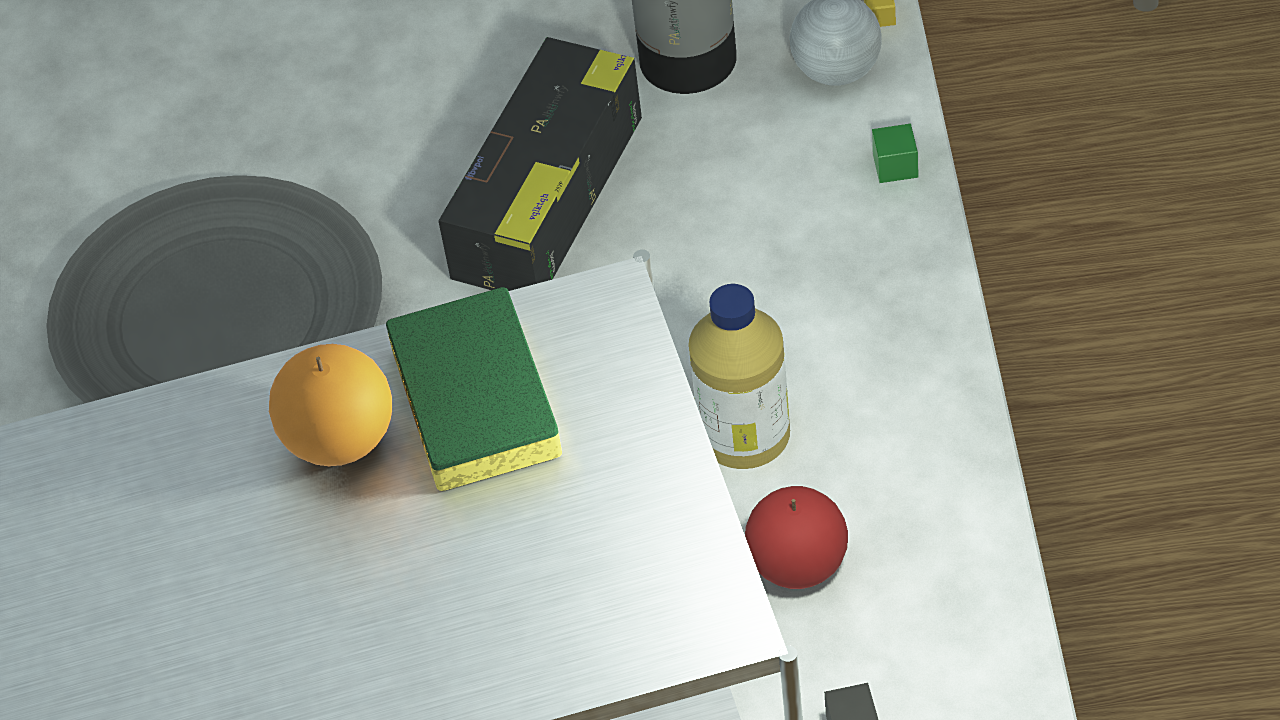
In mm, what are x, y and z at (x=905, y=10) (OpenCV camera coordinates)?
(208, -274, 2385)

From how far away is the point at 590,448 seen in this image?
5.722 feet

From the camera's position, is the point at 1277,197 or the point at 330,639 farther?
the point at 1277,197

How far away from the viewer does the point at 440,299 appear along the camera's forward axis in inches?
88.19

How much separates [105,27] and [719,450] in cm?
67.9

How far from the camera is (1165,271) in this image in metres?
3.15

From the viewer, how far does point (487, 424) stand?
5.669 feet

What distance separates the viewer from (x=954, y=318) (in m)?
2.19

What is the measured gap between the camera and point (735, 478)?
2115 mm

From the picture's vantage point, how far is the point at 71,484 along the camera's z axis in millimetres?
1760

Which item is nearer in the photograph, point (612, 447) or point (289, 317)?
point (612, 447)

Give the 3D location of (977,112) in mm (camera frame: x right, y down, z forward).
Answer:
(367, -269, 3309)

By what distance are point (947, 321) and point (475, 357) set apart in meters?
0.53

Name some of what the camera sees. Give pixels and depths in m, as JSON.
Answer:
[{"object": "plate", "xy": [209, 283], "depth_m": 2.264}, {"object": "block", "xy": [883, 11], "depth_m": 2.362}]

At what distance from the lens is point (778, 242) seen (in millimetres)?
2246

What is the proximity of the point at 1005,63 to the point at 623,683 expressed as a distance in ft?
6.00

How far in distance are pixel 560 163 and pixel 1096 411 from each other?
3.234 ft

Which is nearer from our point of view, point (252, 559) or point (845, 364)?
point (252, 559)
